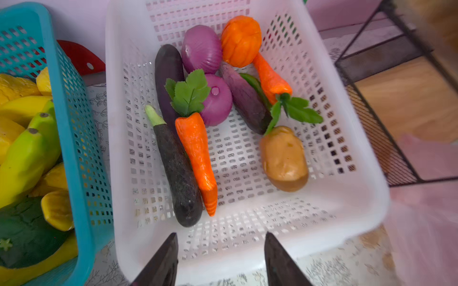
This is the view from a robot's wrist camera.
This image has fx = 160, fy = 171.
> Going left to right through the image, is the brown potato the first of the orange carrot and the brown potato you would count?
no
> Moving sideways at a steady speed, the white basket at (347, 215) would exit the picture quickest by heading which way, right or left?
right
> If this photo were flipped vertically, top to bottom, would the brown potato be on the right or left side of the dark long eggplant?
right
